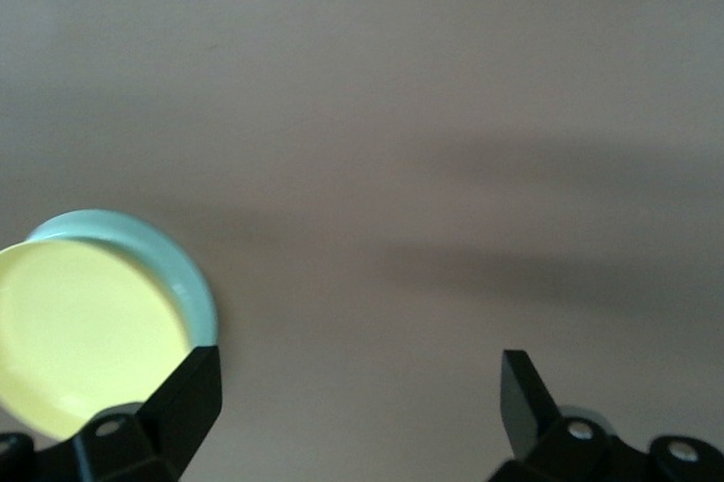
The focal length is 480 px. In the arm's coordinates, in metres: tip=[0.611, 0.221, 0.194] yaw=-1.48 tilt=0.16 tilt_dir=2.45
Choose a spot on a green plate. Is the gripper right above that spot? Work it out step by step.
Green plate: at (173, 266)
Going straight down, the gripper lands at: (410, 207)
Gap right in the picture: about -0.182 m
Gap up in the picture: about -0.045 m
Picture right, in the arm's axes = (cos(yaw), sin(yaw)) = (cos(-1.48), sin(-1.48)) = (0.091, -0.996)
Picture up, in the arm's axes = (-sin(yaw), cos(yaw)) = (0.996, 0.091)
Move = gap right * picture right + gap up * picture up = -0.182 * (0.091, -0.996) + (-0.045) * (0.996, 0.091) = (-0.061, 0.177) m
New position = tip + move = (0.611, 0.221) + (-0.061, 0.177) = (0.550, 0.398) m
Length of the move = sqrt((-0.061)^2 + 0.177^2) = 0.187 m
Lined up (within 0.02 m)? 0.187 >= 0.02, so no
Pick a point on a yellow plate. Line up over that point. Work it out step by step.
Yellow plate: at (88, 334)
Going straight down, the gripper lands at: (410, 207)
Gap right in the picture: about -0.262 m
Gap up in the picture: about -0.106 m
Picture right, in the arm's axes = (cos(yaw), sin(yaw)) = (cos(-1.48), sin(-1.48)) = (0.091, -0.996)
Picture up, in the arm's axes = (-sin(yaw), cos(yaw)) = (0.996, 0.091)
Move = gap right * picture right + gap up * picture up = -0.262 * (0.091, -0.996) + (-0.106) * (0.996, 0.091) = (-0.129, 0.251) m
New position = tip + move = (0.611, 0.221) + (-0.129, 0.251) = (0.482, 0.472) m
Length of the move = sqrt((-0.129)^2 + 0.251^2) = 0.282 m
Lined up already (within 0.02 m)? 0.282 >= 0.02, so no
